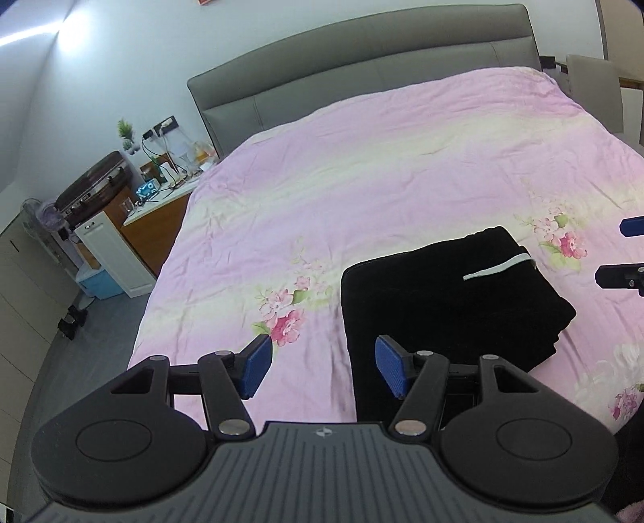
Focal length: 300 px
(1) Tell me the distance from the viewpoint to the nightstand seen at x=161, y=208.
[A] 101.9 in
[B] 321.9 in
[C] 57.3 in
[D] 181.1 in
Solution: [C]
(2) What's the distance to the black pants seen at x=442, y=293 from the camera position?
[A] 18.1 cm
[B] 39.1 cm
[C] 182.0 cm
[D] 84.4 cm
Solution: [B]
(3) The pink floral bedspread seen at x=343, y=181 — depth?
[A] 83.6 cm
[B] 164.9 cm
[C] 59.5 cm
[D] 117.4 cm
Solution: [A]
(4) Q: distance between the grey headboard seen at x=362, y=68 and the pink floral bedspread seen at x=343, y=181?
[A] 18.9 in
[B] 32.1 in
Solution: [B]
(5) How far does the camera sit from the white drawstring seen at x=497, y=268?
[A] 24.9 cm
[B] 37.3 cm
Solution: [B]
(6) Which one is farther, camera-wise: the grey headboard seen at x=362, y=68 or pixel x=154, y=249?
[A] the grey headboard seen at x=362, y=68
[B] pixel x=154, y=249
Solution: [B]
